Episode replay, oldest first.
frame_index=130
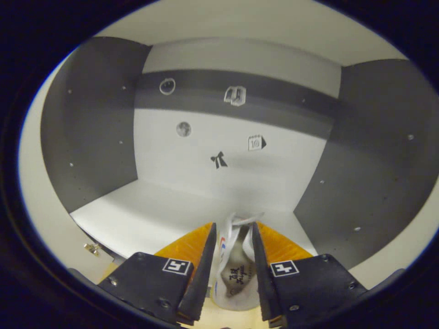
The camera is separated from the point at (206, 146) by 34 cm.
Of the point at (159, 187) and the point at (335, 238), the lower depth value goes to the point at (335, 238).
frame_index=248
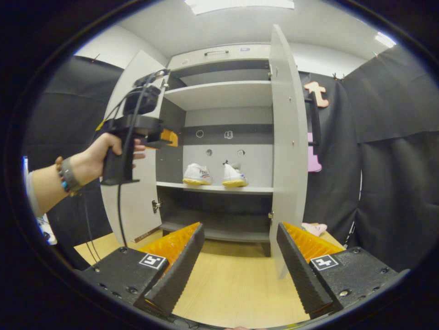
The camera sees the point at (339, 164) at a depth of 80 cm.
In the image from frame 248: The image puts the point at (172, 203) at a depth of 67 cm.
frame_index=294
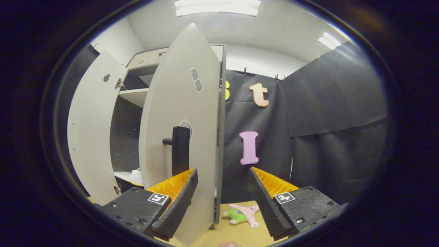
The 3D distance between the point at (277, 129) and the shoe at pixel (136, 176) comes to 108 cm.
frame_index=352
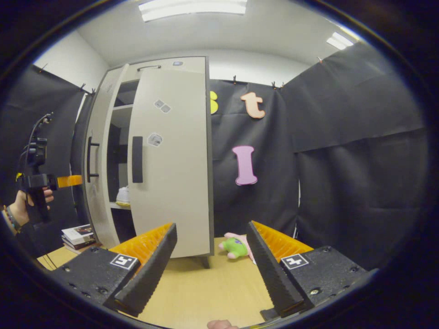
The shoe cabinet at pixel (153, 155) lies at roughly 42 cm from the camera.
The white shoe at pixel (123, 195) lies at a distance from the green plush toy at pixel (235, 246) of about 61 cm.
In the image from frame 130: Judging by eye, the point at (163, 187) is 41 cm from the camera.
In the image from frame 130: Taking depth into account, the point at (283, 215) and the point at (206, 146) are 29 cm apart.
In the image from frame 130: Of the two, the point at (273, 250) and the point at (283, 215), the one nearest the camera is the point at (273, 250).
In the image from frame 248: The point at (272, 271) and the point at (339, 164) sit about 94 cm from each other.
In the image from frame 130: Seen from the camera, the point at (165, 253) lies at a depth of 7 cm.
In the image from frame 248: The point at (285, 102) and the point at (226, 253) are 64 cm apart.
